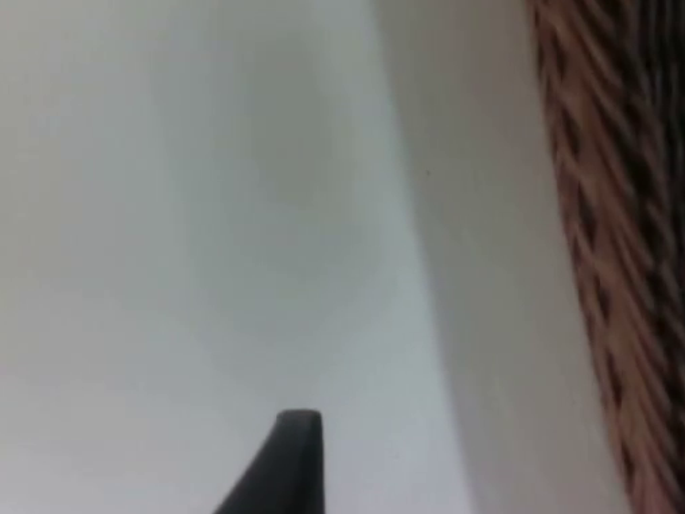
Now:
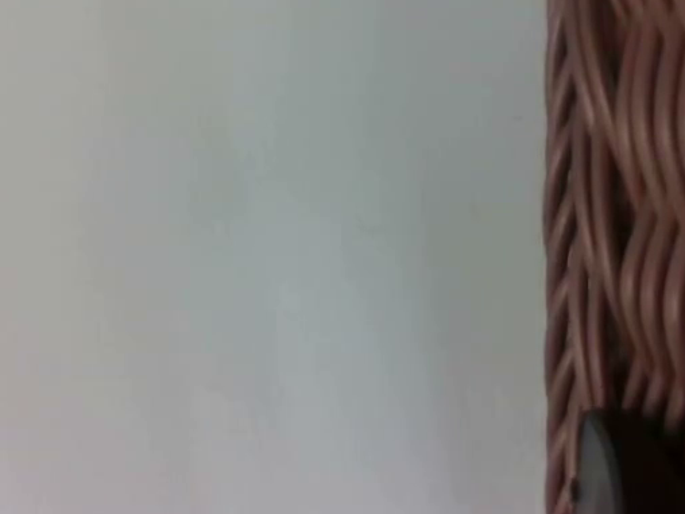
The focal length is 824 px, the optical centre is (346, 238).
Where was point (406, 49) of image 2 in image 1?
out of view
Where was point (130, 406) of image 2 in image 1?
[362, 200]
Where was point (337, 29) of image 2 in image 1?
out of view
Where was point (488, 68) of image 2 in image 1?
out of view
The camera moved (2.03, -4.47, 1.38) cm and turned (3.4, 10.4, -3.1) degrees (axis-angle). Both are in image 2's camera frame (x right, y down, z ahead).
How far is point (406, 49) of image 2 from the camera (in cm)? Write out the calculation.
Same point in image 1: out of view, so can't triangulate
Depth ≈ 27.2 cm
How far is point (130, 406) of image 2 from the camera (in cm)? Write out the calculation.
Same point in image 1: (362, 200)
Lens distortion: small
Without the rotation = (362, 200) rotated by (-3.4, -10.4, 3.1) degrees = (212, 246)
Disparity in y = 246 - 406 = -160 px
Pixels from centre = 246 - 238 = 8 px
Depth = (focal length · move down - pixels from centre · move ahead) / disparity = (824 · (-4.47) - 8 · 1.38) / (-160) = (-3683.28 - 11.04) / (-160) = -3694.32 / (-160) = 23.1 cm
